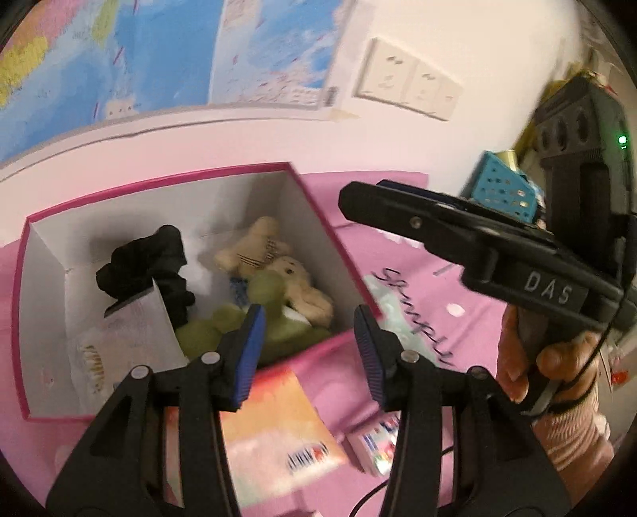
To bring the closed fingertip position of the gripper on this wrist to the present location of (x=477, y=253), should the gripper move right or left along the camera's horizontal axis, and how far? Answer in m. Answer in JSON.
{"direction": "right", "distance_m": 0.061}

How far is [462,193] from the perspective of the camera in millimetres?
634

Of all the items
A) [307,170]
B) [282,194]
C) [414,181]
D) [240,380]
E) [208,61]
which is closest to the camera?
[240,380]

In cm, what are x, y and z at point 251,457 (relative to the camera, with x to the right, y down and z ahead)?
(-3.4, 12.2, 10.3)

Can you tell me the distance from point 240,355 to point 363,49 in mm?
287

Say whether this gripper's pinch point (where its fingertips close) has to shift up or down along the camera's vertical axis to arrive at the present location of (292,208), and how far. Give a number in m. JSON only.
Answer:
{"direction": "up", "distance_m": 0.075}

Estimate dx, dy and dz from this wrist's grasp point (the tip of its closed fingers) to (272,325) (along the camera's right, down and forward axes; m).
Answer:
(-0.023, 0.012, 0.018)

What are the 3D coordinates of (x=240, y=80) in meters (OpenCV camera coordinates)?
(-0.061, -0.152, 0.173)

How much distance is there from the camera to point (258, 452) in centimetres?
10.7

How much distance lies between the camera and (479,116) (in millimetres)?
370

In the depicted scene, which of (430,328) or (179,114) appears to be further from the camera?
(430,328)

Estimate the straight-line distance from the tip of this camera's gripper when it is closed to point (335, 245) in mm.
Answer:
69

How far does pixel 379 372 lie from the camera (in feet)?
0.225

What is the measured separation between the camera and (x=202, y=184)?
0.188m

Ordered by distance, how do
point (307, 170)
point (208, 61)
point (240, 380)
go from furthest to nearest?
point (307, 170) → point (208, 61) → point (240, 380)

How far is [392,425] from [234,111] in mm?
309

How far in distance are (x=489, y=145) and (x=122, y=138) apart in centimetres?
76.9

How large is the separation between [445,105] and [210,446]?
0.462m

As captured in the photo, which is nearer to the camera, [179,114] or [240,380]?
[240,380]

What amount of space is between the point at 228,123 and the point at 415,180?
1.139 ft

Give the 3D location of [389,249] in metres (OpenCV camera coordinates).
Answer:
(0.109, -0.003, 0.323)

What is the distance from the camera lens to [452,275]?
12.57 inches

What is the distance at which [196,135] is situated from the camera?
19.4 centimetres

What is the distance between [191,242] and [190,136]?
0.107 metres

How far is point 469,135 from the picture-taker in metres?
0.411

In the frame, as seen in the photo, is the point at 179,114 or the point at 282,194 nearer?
the point at 179,114

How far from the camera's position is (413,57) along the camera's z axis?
213 millimetres
